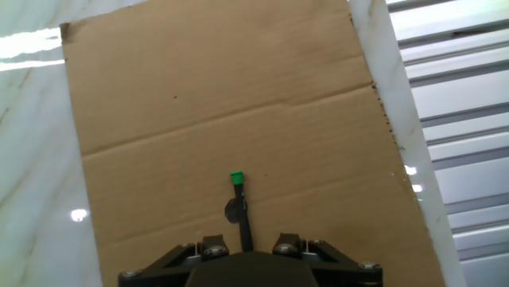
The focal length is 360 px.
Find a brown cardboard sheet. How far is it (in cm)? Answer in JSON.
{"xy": [221, 84], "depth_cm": 34.9}
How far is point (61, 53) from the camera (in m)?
0.375
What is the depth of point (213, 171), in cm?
33.5
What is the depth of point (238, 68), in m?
0.351
